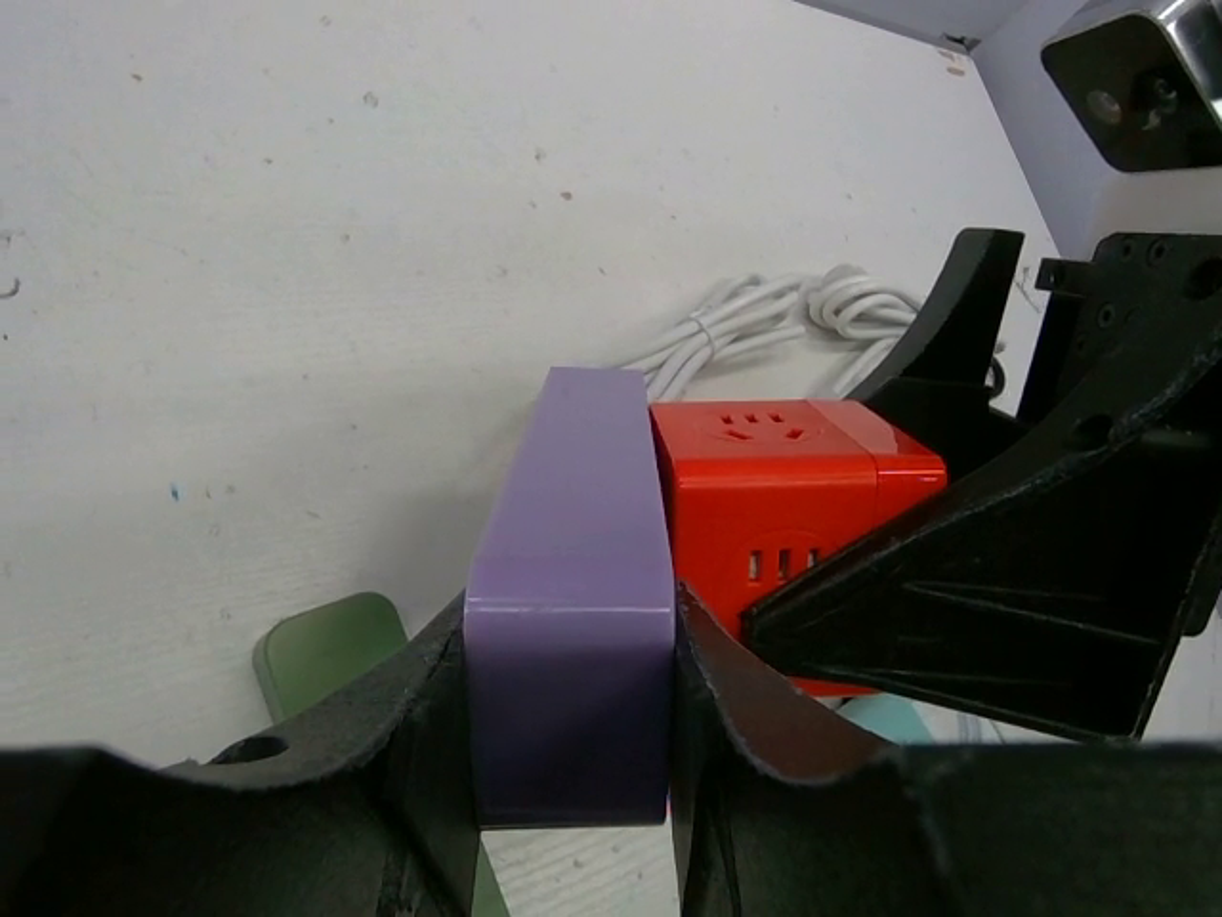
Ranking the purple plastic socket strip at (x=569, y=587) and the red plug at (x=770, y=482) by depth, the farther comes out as the red plug.
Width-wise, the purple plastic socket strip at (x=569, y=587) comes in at 3.0 cm.
